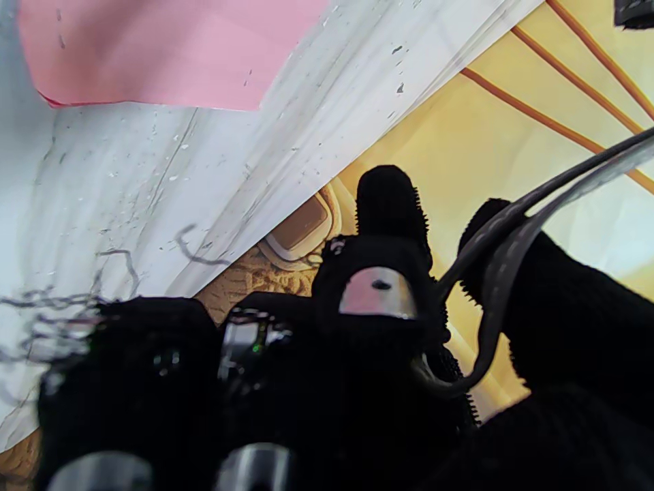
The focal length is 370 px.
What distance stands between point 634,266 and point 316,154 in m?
0.40

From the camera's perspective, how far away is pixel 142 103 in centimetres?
18.3

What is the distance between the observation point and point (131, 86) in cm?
16.1

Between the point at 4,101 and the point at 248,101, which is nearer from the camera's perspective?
the point at 4,101

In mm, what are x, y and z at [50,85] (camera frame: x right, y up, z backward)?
(-89, 52, -122)

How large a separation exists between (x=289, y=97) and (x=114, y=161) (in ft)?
0.41

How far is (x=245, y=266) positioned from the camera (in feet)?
1.83

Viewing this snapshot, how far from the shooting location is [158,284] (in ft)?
1.38

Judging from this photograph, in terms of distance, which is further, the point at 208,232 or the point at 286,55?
the point at 208,232

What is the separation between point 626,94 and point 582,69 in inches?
2.48

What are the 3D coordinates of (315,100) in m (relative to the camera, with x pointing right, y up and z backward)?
(-0.009, 0.116, -0.299)

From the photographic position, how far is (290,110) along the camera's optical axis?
284 millimetres

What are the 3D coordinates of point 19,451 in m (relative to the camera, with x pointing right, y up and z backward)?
(-0.515, -0.345, -0.630)

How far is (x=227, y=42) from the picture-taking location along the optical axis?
18.2 cm

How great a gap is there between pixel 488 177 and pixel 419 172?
0.09 meters

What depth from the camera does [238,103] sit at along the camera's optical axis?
0.23 m

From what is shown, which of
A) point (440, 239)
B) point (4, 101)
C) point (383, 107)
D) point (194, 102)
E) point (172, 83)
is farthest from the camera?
point (440, 239)

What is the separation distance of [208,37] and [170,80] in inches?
1.03

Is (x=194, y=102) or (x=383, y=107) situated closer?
(x=194, y=102)

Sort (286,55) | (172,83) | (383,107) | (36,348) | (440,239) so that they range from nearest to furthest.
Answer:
(172,83) < (286,55) < (36,348) < (383,107) < (440,239)

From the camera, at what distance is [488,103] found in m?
0.50

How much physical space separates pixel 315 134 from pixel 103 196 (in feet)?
0.65

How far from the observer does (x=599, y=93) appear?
46.5 centimetres
